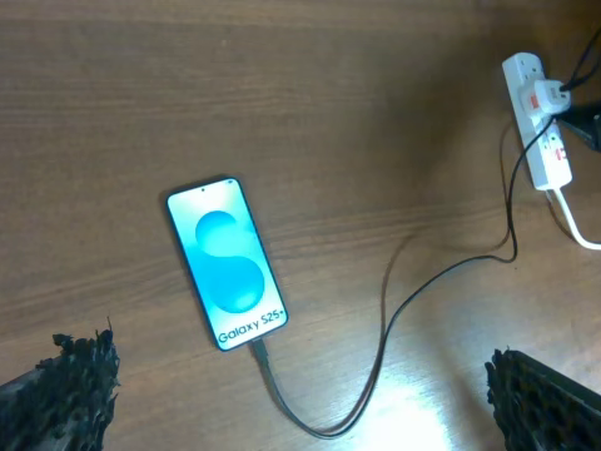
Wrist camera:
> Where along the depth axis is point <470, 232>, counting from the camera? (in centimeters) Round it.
53 centimeters from the camera.
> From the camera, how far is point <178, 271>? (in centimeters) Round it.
39 centimeters.
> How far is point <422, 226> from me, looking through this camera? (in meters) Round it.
0.51 meters, roughly.
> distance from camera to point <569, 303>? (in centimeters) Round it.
It's about 59 centimeters away.
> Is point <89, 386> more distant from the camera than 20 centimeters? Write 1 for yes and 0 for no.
0
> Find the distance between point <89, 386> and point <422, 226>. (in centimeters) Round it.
My estimate is 46 centimeters.
